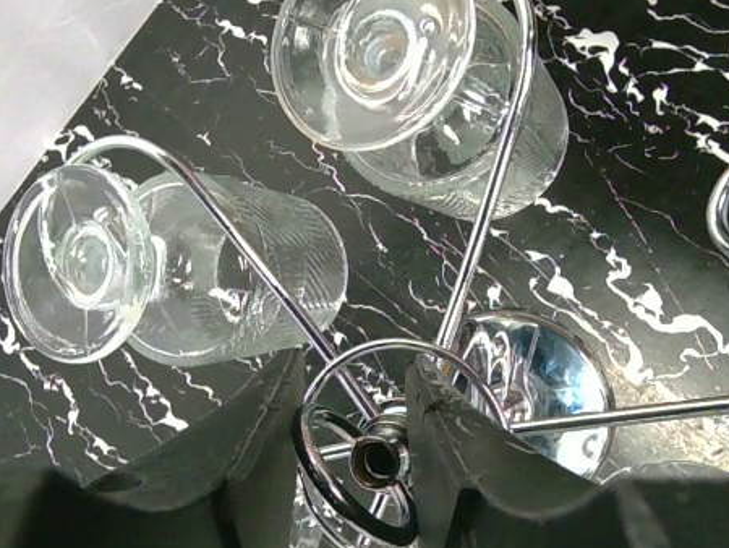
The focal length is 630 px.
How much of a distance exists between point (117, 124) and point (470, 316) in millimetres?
371

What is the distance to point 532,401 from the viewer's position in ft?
1.454

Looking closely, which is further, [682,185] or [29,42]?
[29,42]

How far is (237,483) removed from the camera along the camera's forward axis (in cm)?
7.1

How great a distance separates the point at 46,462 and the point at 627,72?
0.581 metres

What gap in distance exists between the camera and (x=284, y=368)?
0.123 m

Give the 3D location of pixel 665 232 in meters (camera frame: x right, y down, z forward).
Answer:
(0.215, -0.030, 0.451)

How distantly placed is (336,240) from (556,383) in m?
0.200

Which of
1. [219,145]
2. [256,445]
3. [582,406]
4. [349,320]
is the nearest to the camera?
[256,445]

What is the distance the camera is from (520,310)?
460 millimetres

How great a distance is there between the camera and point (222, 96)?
1.839ft

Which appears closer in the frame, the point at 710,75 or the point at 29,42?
the point at 710,75

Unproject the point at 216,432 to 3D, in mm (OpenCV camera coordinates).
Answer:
(-21, 23, 91)

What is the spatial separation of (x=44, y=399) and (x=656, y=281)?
0.520m

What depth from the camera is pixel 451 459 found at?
0.270 feet

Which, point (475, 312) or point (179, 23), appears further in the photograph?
point (179, 23)

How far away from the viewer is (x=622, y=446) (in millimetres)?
438

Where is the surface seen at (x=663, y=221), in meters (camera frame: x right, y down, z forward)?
(0.215, -0.038, 0.452)

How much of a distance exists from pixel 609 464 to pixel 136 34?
0.550m

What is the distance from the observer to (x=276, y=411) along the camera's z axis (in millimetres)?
101

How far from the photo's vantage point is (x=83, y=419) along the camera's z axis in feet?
1.800

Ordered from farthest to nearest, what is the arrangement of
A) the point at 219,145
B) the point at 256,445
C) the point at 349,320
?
the point at 219,145 > the point at 349,320 > the point at 256,445

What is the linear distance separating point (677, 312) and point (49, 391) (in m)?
0.523
